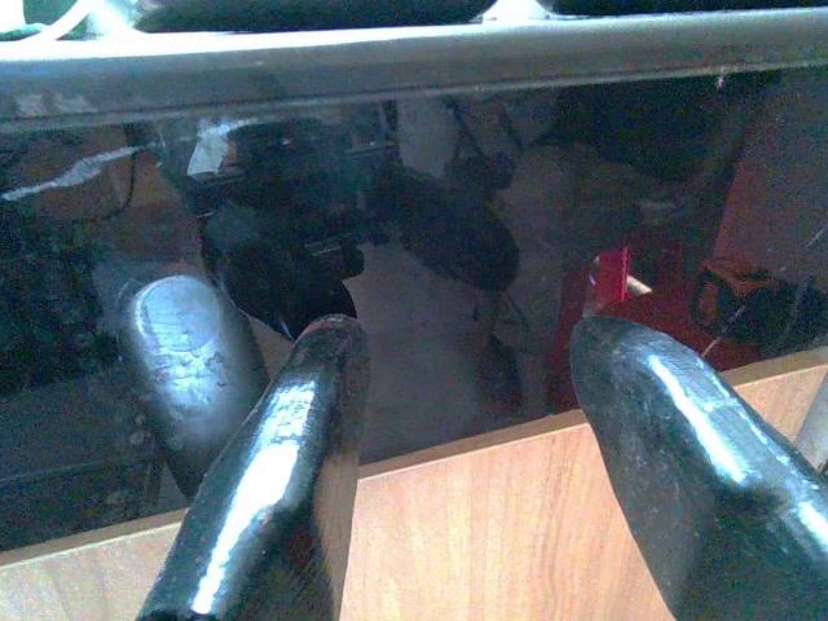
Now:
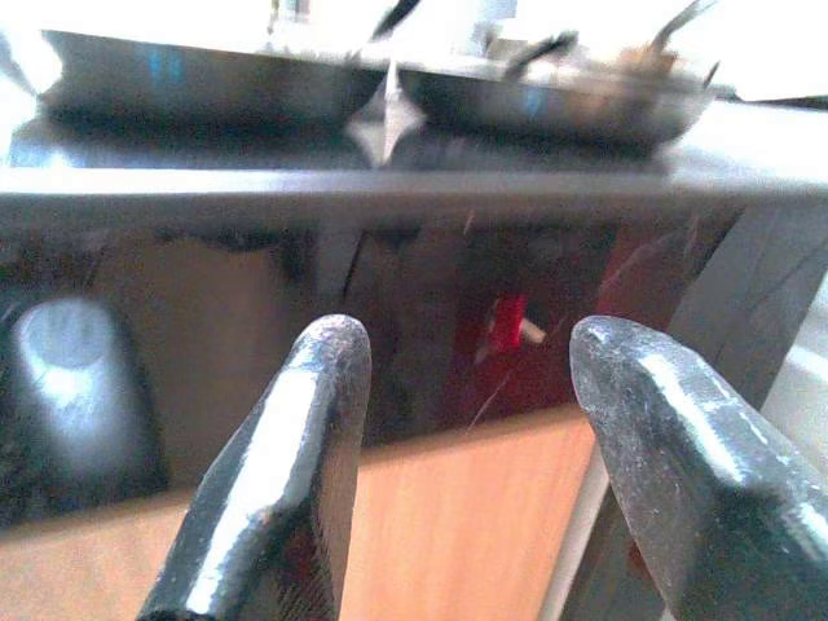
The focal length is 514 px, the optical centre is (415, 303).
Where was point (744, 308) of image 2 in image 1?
out of view
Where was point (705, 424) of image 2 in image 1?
on the gripper
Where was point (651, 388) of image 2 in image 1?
on the gripper
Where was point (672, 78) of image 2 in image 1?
out of view
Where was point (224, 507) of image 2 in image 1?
on the gripper
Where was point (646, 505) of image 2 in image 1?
on the gripper
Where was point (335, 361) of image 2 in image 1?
on the gripper
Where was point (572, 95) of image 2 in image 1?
out of view
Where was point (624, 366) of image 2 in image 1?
on the gripper
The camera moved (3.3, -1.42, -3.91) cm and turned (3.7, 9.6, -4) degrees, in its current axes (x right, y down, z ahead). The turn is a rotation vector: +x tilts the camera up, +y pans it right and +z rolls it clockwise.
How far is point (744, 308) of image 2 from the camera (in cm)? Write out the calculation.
Same point in image 1: out of view, so can't triangulate
Depth by eye ≈ 26.2 cm
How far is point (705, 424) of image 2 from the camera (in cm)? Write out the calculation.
Same point in image 1: it moves with the camera, so can't triangulate
Depth by eye ≈ 6.0 cm
